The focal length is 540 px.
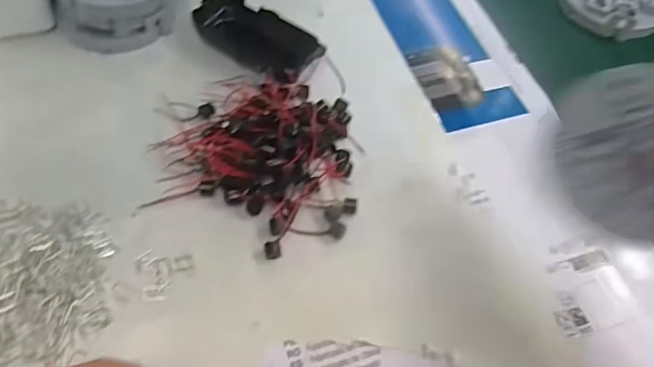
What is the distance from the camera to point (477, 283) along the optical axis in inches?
15.23

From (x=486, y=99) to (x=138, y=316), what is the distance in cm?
32.4

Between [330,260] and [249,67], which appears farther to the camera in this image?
[249,67]

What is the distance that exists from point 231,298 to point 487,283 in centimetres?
17.4

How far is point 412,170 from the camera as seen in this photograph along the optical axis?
1.377ft

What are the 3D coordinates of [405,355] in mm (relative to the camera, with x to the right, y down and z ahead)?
(49, 108, 356)

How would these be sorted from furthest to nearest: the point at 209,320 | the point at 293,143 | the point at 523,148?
the point at 523,148 > the point at 293,143 > the point at 209,320

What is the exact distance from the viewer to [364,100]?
45.2 cm

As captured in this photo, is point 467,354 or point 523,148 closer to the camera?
point 467,354

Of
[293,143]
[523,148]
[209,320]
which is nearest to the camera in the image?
[209,320]

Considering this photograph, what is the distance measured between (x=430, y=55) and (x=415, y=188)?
144mm

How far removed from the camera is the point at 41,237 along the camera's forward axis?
365mm

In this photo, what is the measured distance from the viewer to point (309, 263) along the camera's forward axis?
0.38m

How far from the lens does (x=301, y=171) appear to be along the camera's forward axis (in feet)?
1.29

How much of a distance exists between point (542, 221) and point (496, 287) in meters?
0.07

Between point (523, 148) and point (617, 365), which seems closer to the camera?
point (617, 365)

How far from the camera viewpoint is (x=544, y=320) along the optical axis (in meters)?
0.37

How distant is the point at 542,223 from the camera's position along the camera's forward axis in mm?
411

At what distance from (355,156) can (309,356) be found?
14.9cm

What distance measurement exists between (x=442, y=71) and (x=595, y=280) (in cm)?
20.5

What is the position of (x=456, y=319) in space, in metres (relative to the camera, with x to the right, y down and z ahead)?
(0.085, 0.089, 0.374)

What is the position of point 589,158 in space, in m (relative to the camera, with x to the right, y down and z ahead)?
(0.157, -0.016, 0.336)

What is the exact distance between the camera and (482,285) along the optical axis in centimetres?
38.6
